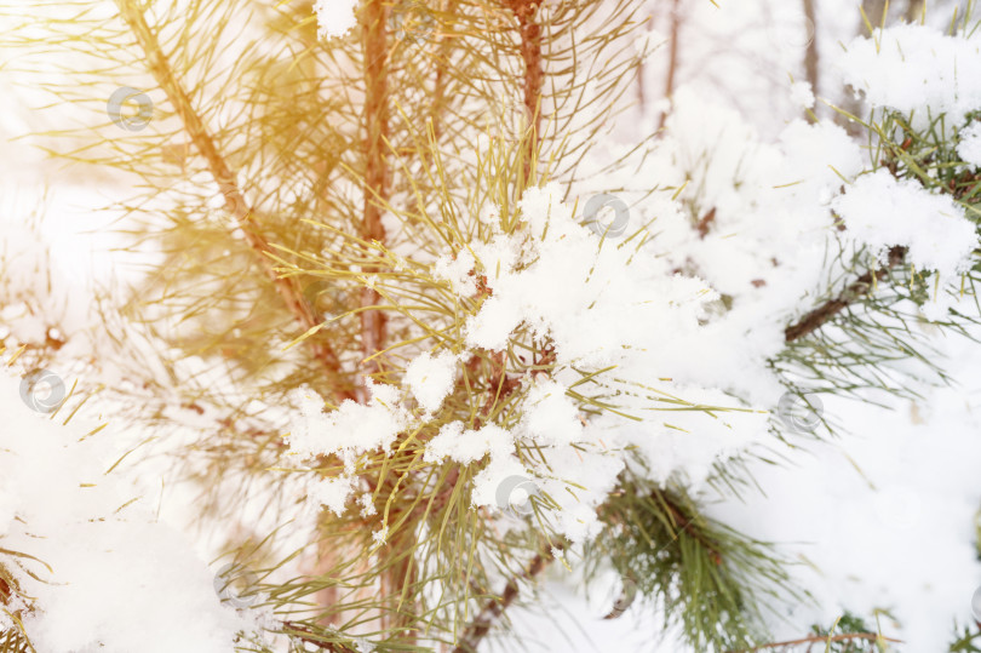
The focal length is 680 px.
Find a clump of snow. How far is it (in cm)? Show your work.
Position in the image: (907, 222)
Edge pixels: (844, 194), (971, 251)
Apparent span = √((971 - 844)² + (251 - 194)²) = 139 px
Actual span ≈ 9.2 cm
Distance from the camera = focal length · actual span / apparent span = 680 · 9.2 / 139 = 45.0 cm
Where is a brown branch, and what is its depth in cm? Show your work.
Position in the image: (842, 299)
Edge pixels: (785, 341), (905, 252)
Apparent span = √((905 - 785)² + (341 - 252)²) = 149 px
Actual span ≈ 11.9 cm
Distance from the camera = focal length · actual span / apparent span = 680 · 11.9 / 149 = 54.3 cm
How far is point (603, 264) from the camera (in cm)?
37.6
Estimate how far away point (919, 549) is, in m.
0.727
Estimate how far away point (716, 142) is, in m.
0.687
